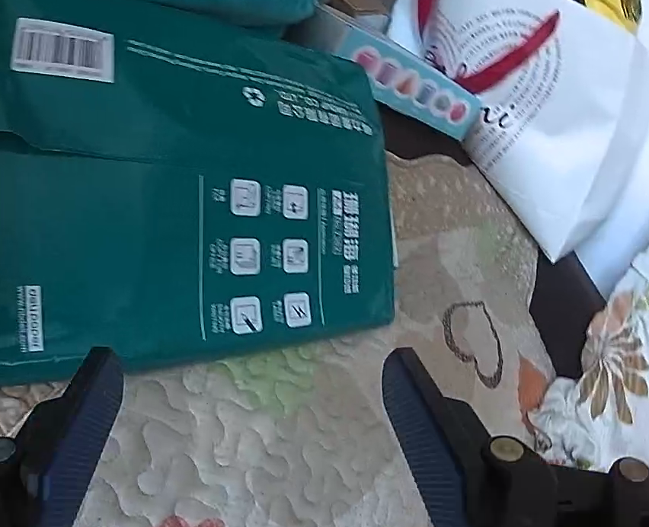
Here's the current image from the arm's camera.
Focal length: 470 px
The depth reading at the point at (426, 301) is four hundred sixty-two millimetres.
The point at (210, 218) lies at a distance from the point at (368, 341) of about one hundred seventy-seven millimetres.
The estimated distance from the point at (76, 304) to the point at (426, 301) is three hundred forty-five millimetres.
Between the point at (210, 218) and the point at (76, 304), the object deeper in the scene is the point at (210, 218).
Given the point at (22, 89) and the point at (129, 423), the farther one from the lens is the point at (129, 423).
